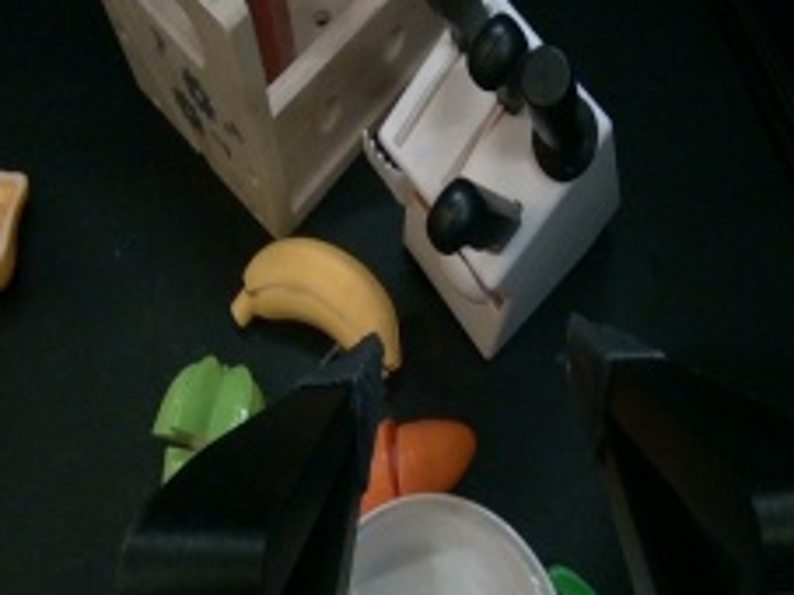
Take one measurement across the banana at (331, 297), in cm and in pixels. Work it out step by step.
Physical size: about 8.0 cm
Opposite edges: (245, 272), (396, 317)
Size in the image = sqrt((396 - 245)^2 + (317 - 272)^2) = 158 px
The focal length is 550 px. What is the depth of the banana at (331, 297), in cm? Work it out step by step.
Depth = focal length * physical size / size in the image = 550 * 8.0 / 158 = 27.8 cm
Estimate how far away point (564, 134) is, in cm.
17.5
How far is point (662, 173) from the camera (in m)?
0.357
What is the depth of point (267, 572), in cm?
7.2
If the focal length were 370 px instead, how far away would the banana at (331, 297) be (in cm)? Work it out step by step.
Depth = focal length * physical size / size in the image = 370 * 8.0 / 158 = 18.7 cm
